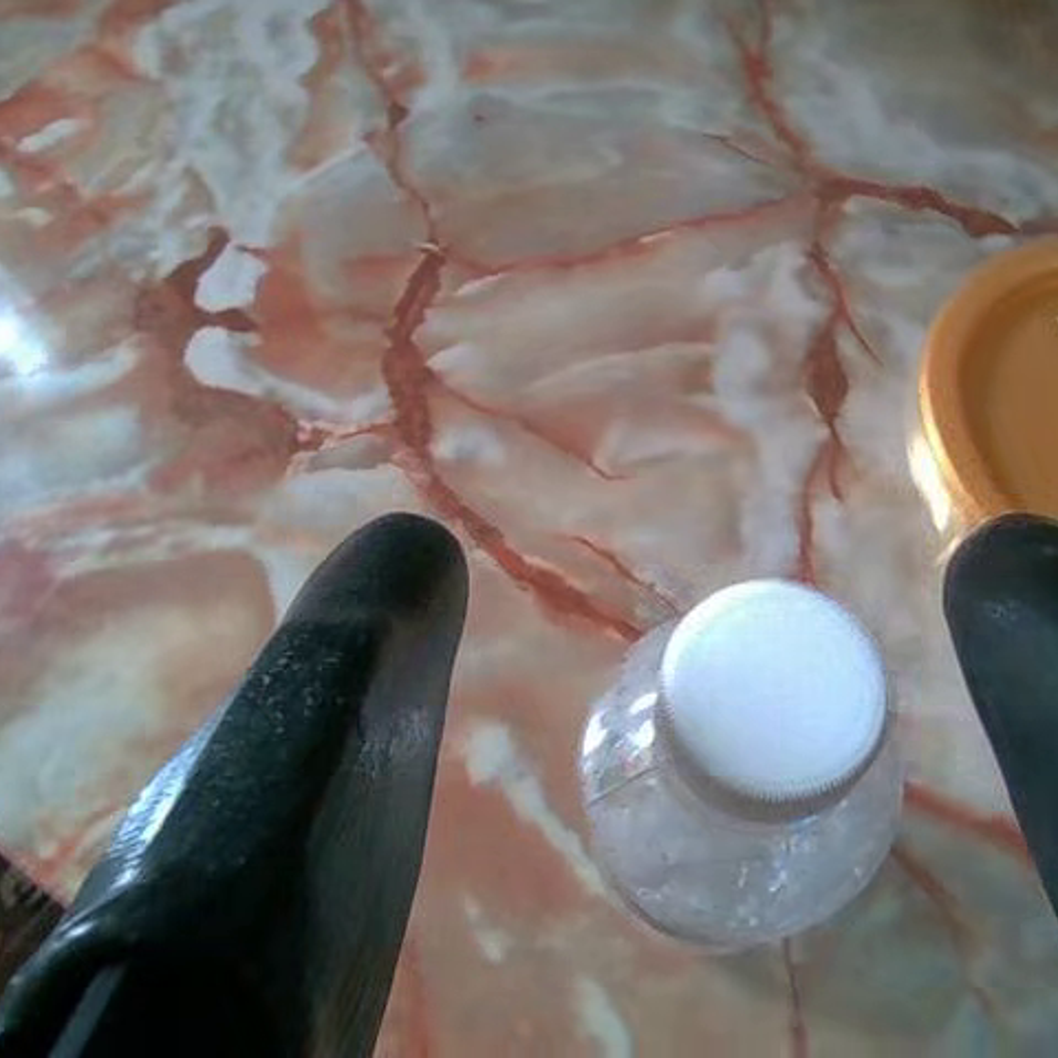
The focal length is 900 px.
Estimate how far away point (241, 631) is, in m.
0.25
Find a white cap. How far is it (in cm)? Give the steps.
Position in the image: (774, 693)
Edges: (692, 610), (854, 772)
Size in pixels = √((854 - 692)² + (772 - 610)²) = 229 px
Physical size ≈ 2.7 cm
Depth = focal length × physical size / size in pixels = 900 × 2.7 / 229 = 10.6 cm
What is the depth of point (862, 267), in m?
0.33
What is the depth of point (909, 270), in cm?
32.6
